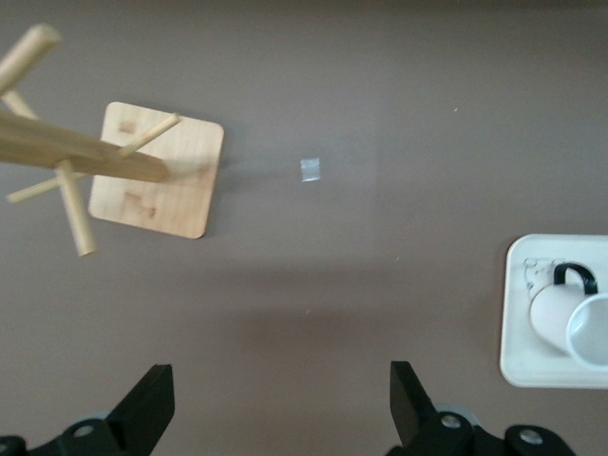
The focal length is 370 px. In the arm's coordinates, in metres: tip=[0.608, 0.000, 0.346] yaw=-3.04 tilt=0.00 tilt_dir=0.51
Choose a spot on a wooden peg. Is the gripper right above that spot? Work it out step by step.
Wooden peg: pixel (41, 38)
Going straight down, the gripper lands at: (300, 253)
Offset right in the picture ≈ -0.118 m
Offset up in the picture ≈ 0.158 m
Picture right, in the arm's axes = (cos(yaw), sin(yaw)) = (cos(-3.04), sin(-3.04)) = (-0.995, -0.101)
Picture up, in the arm's axes = (-sin(yaw), cos(yaw)) = (0.101, -0.995)
Move = offset right × picture right + offset up × picture up = -0.118 × (-0.995, -0.101) + 0.158 × (0.101, -0.995) = (0.133, -0.145) m
Goal = tip + move = (0.608, 0.000) + (0.133, -0.145) = (0.741, -0.145) m
Length of the move = √(0.133² + (-0.145)²) = 0.197 m
Lined up (within 0.02 m)? 0.197 ≥ 0.02, so no
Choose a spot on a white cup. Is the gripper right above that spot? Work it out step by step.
White cup: pixel (568, 315)
Going straight down, the gripper lands at: (300, 253)
Offset right in the picture ≈ 0.335 m
Offset up in the picture ≈ -0.075 m
Picture right, in the arm's axes = (cos(yaw), sin(yaw)) = (cos(-3.04), sin(-3.04)) = (-0.995, -0.101)
Picture up, in the arm's axes = (-sin(yaw), cos(yaw)) = (0.101, -0.995)
Move = offset right × picture right + offset up × picture up = 0.335 × (-0.995, -0.101) + (-0.075) × (0.101, -0.995) = (-0.341, 0.041) m
Goal = tip + move = (0.608, 0.000) + (-0.341, 0.041) = (0.267, 0.041) m
Length of the move = √((-0.341)² + 0.041²) = 0.343 m
Lined up (within 0.02 m)? 0.343 ≥ 0.02, so no
